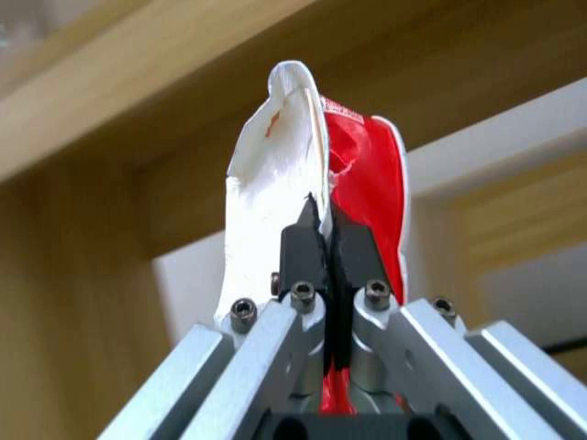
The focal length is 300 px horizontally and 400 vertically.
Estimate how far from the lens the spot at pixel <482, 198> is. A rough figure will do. 0.41 m
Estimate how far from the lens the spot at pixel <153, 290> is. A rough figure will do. 0.74 m
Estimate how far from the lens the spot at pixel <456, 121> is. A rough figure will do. 0.58 m
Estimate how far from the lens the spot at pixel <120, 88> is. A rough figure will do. 0.34 m
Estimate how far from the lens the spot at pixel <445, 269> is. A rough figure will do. 0.53 m
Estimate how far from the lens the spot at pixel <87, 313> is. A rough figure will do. 0.56 m
